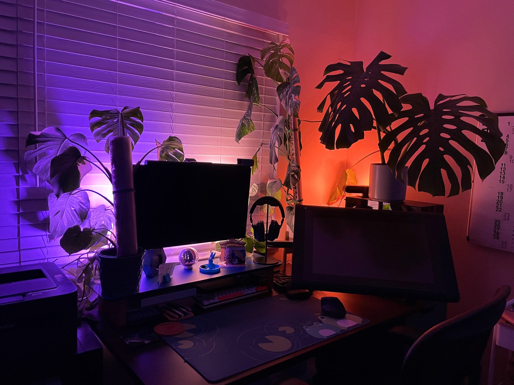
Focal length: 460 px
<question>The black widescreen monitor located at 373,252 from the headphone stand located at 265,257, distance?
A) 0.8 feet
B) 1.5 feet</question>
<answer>B</answer>
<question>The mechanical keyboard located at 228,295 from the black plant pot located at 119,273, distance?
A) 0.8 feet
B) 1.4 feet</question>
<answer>B</answer>
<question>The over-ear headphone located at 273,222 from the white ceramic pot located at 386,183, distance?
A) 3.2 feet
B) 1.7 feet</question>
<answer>B</answer>
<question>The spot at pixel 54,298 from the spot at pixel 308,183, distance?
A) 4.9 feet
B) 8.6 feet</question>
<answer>A</answer>
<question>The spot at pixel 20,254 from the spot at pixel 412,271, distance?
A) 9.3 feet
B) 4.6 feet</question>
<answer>B</answer>
